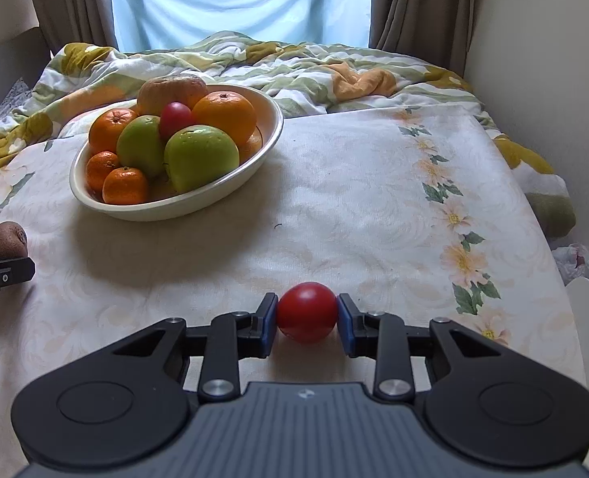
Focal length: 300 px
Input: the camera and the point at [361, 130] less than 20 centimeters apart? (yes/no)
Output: no
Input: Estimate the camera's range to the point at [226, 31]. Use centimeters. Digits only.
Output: 105.3
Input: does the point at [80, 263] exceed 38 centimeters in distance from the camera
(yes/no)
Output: no
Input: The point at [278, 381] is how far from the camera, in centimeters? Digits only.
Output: 14.1
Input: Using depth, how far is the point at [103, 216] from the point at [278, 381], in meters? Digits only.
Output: 0.189
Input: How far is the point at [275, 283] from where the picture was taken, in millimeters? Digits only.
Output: 177
